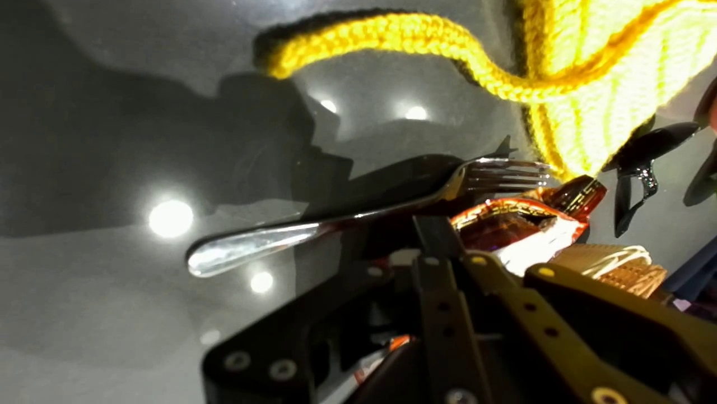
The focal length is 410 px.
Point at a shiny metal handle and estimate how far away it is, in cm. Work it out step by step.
Position in the image: (227, 251)
Edge pixels: (188, 266), (302, 223)
Size in pixels = sqrt((302 - 188)^2 + (266 - 223)^2) = 122 px
True size: about 5.4 cm
Distance = focal length * true size / size in pixels = 410 * 5.4 / 122 = 18.1 cm
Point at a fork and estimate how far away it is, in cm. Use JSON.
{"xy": [486, 175], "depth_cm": 23.3}
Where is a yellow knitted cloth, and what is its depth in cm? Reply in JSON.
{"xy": [616, 52], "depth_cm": 20.3}
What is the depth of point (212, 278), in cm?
19.3
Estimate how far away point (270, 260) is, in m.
0.205
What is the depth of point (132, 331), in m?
0.188
